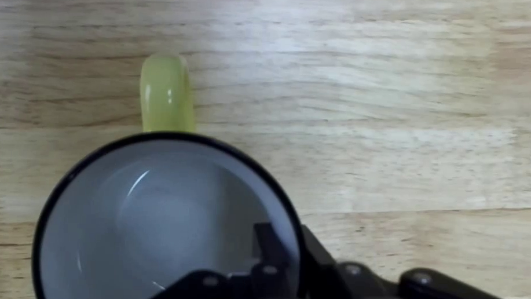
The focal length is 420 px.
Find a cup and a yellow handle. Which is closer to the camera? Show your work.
Cup: at (153, 208), depth ≈ 19.2 cm
Yellow handle: at (167, 104), depth ≈ 15.3 cm
Comparison: 15.3 < 19.2
Closer to the camera: yellow handle
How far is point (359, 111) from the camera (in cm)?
22.9
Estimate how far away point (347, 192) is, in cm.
23.4
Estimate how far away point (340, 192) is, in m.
0.234
